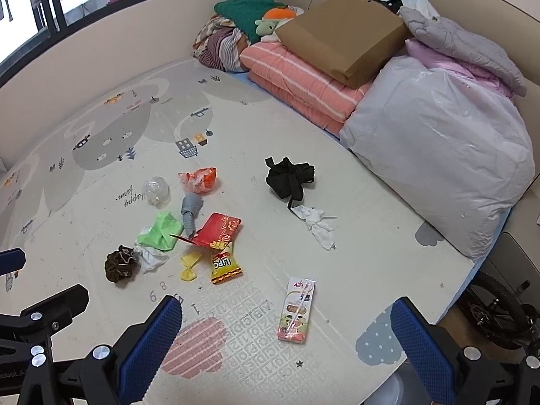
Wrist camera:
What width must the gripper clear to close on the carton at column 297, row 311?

About 5.1 centimetres

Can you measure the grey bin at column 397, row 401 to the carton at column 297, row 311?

About 68.1 centimetres

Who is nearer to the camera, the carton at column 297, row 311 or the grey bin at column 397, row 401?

The carton

